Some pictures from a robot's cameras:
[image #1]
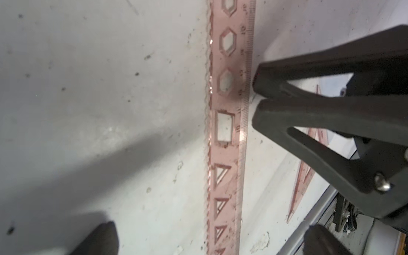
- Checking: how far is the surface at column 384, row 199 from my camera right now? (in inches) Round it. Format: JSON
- {"answer_in": 5}
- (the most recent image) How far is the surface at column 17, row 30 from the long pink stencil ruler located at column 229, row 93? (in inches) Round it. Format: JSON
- {"answer_in": 4}
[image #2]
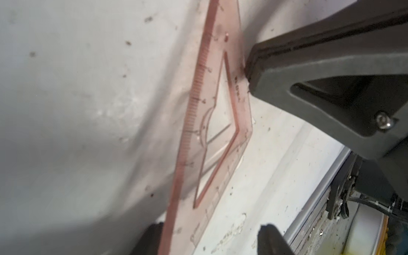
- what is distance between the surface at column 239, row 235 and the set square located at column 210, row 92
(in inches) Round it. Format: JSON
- {"answer_in": 4}
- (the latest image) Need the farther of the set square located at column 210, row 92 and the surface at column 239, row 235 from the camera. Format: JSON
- {"answer": "surface at column 239, row 235"}
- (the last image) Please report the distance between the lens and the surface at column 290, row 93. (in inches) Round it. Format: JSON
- {"answer_in": 4}
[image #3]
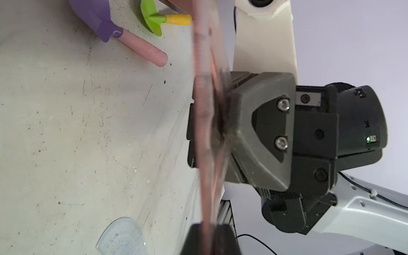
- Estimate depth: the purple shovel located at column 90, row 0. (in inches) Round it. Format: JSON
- {"answer_in": 12}
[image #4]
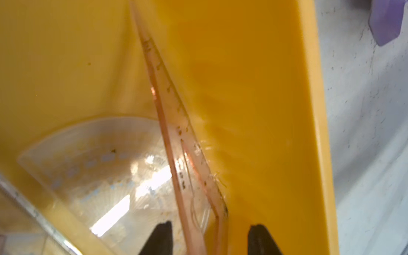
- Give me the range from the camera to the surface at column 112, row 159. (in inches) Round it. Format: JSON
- {"answer_in": 4}
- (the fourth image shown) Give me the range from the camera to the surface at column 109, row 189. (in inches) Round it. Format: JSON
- {"answer_in": 4}
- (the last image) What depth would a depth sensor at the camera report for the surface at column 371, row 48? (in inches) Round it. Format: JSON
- {"answer_in": 8}
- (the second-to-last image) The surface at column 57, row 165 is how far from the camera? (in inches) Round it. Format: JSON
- {"answer_in": 10}
